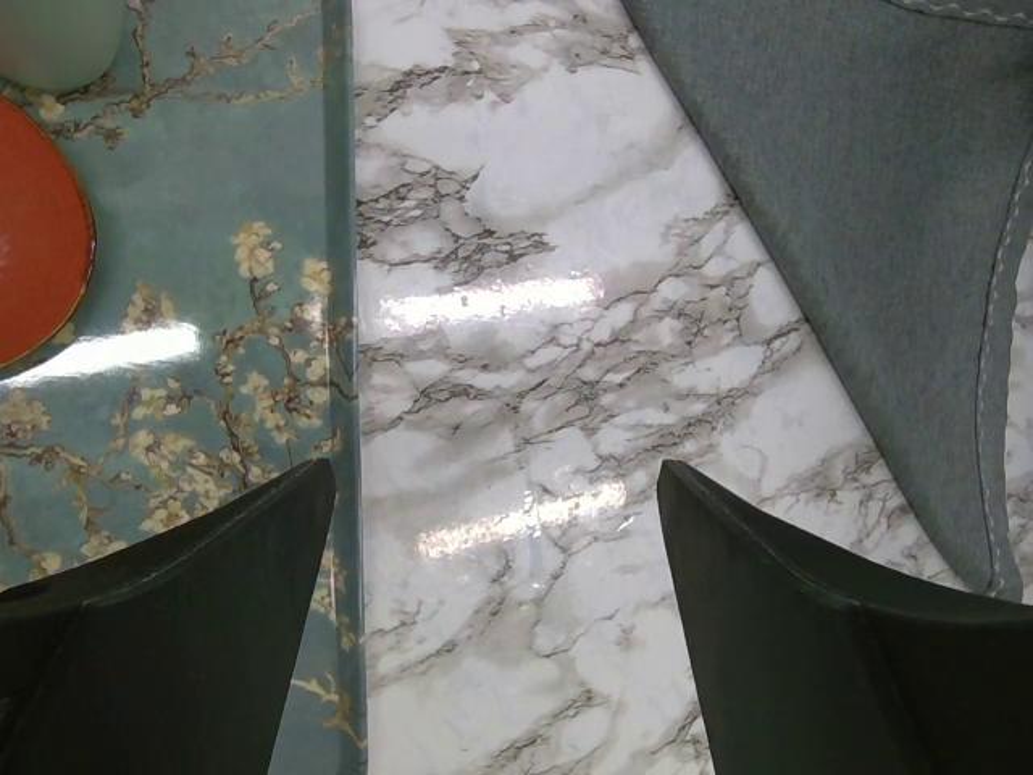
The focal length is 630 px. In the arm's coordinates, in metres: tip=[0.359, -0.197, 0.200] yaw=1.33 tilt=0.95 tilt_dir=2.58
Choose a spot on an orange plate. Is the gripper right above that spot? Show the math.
Orange plate: pixel (49, 238)
Where the gripper would land: (363, 434)
Gap right in the image: about -0.124 m
Gap up in the image: about 0.080 m
Image right, in the arm's axes = (cos(yaw), sin(yaw)) = (cos(1.33), sin(1.33)) = (0.238, 0.971)
Image up, in the arm's axes = (-sin(yaw), cos(yaw)) = (-0.971, 0.238)
Move = gap right * image right + gap up * image up = -0.124 * (0.238, 0.971) + 0.080 * (-0.971, 0.238) = (-0.107, -0.101) m
Goal = tip + move = (0.359, -0.197) + (-0.107, -0.101) = (0.252, -0.298) m
Distance to move = sqrt((-0.107)^2 + (-0.101)^2) = 0.147 m
Lined up (within 0.02 m)? 0.147 >= 0.02, so no
